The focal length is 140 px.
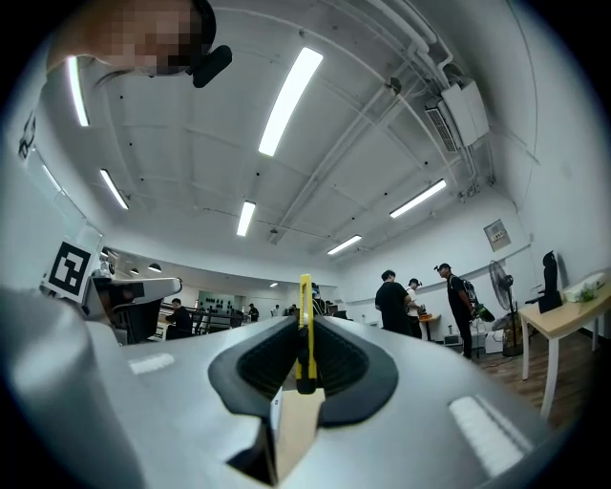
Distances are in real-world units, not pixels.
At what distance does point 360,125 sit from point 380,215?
7.971 feet

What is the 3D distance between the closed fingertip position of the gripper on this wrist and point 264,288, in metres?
6.705

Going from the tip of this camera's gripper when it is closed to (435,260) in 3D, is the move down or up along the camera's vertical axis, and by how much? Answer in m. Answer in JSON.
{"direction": "down", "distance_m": 0.345}

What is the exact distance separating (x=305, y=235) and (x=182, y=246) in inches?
148.25

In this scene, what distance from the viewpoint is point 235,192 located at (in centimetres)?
312.7

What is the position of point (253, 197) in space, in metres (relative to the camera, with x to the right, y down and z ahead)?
(-1.271, -1.148, 3.292)

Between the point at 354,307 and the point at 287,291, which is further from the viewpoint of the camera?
the point at 287,291

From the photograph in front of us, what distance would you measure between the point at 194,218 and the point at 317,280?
15.599ft

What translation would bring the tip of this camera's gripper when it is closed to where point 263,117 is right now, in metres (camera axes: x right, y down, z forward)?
(-0.659, -2.024, 1.660)

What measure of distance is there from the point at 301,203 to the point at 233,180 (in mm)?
1644

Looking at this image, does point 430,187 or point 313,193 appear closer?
point 430,187

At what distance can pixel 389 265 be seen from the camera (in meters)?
4.078

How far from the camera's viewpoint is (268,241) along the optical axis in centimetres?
486.4

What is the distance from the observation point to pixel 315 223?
4.058 metres

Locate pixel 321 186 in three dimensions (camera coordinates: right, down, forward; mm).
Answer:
(313, -1171, 2793)

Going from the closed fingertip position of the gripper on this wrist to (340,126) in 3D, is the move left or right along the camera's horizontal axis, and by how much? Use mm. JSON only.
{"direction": "right", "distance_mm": 547}

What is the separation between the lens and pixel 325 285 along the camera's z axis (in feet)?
17.852

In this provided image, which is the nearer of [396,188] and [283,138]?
[283,138]

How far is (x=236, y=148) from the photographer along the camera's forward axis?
220.3cm

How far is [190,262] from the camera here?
3.383 m

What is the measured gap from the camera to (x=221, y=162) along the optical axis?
7.996 ft

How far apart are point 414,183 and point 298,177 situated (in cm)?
257.7

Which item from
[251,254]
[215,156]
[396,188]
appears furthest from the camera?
[251,254]

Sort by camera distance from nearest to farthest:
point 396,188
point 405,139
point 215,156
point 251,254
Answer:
point 405,139
point 215,156
point 396,188
point 251,254

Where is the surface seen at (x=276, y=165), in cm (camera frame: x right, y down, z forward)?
(-56.9, -152.6, 255.7)

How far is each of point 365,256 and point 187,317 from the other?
542.4 cm

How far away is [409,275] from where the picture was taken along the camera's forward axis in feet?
11.384
